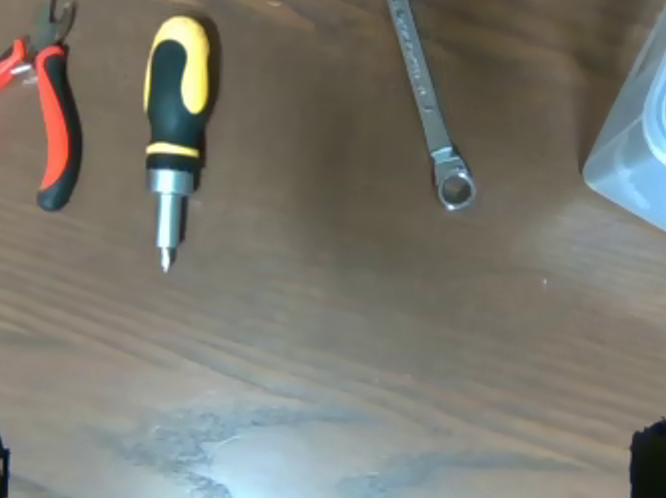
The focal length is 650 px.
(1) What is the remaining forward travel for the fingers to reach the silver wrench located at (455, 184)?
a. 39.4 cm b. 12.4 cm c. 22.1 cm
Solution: c.
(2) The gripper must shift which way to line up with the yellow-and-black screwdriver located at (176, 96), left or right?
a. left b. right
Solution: a.
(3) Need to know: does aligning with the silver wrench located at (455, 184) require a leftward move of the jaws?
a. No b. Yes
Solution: a.
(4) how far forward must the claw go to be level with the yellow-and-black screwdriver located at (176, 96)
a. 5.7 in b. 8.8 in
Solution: b.
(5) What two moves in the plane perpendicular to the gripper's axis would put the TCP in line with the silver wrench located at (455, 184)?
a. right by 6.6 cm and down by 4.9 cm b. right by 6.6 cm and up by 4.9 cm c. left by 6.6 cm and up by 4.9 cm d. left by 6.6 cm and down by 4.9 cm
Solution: a.
